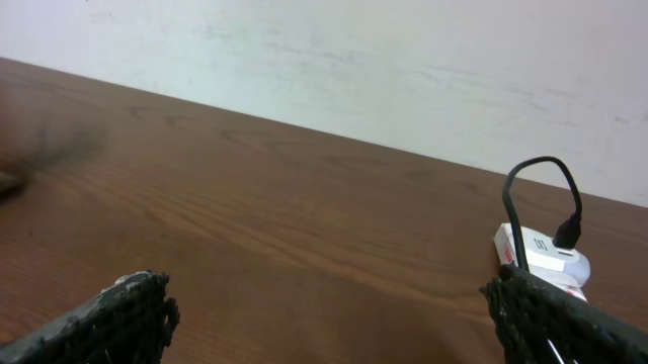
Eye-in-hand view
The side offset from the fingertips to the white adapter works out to 22.4 centimeters to the right.
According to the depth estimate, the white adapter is 30.7 centimeters from the camera.
